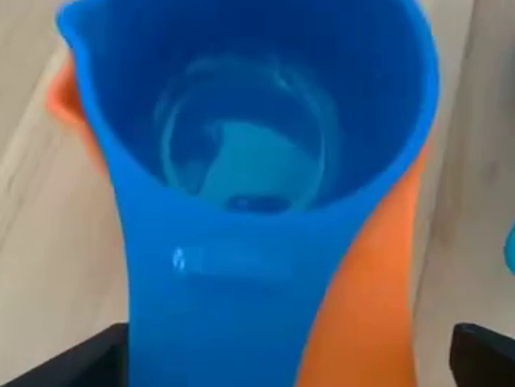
If I want a cropped picture showing the orange cup at (365, 359) without the dark blue cup at (257, 144), should I cut from the right or left side?
left
Working leftmost-first in the camera view, which should be grasped before the other, the dark blue cup at (257, 144) or the orange cup at (365, 359)?
the dark blue cup
If objects were handed over in order from the top of the image to the bottom, which of the orange cup at (365, 359) or the dark blue cup at (257, 144) would be handed over last?
the orange cup
